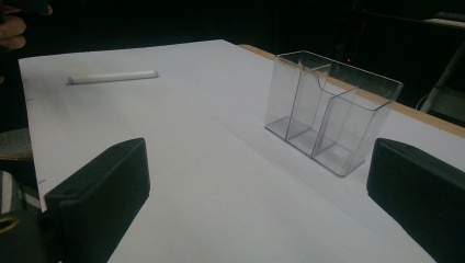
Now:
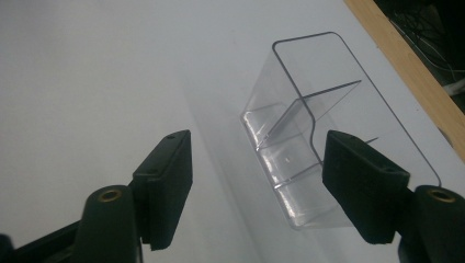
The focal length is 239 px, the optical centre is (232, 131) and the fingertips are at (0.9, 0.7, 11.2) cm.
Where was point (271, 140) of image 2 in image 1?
[292, 134]
